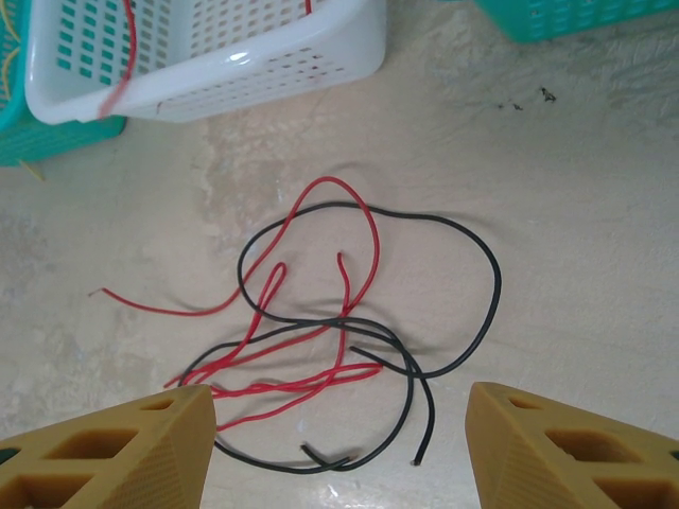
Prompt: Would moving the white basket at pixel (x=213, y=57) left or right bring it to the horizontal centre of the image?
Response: Right

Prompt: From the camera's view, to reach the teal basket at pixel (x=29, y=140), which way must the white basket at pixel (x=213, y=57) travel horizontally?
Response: Left

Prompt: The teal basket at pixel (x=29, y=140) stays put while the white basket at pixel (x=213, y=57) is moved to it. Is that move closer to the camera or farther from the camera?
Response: Farther

